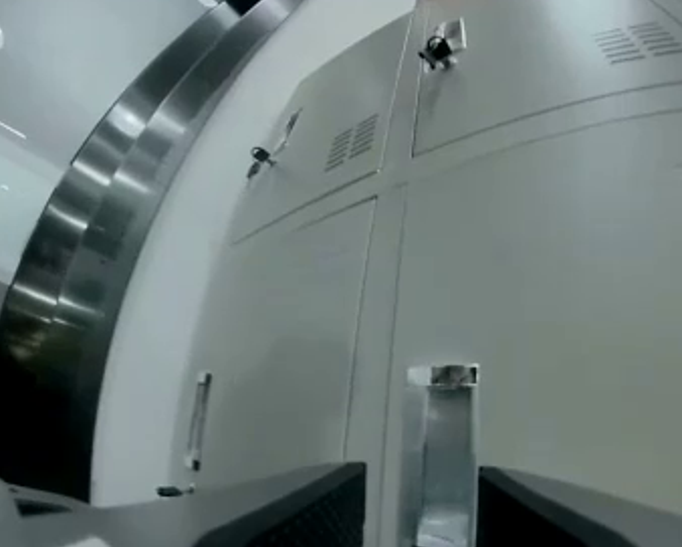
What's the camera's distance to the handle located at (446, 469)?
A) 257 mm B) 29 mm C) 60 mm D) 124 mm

D

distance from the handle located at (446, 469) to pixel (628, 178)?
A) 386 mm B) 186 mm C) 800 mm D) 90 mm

B

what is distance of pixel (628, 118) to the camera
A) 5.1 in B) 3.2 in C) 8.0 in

A

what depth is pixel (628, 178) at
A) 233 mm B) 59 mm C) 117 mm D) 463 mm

C

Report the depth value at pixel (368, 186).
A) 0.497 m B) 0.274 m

B

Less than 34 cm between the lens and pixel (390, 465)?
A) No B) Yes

B

